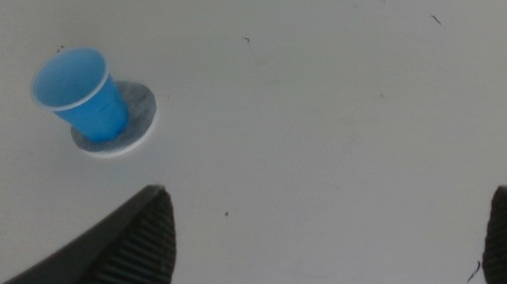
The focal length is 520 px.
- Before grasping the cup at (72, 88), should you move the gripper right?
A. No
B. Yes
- A.
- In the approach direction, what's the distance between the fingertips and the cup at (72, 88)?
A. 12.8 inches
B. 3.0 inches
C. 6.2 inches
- A.
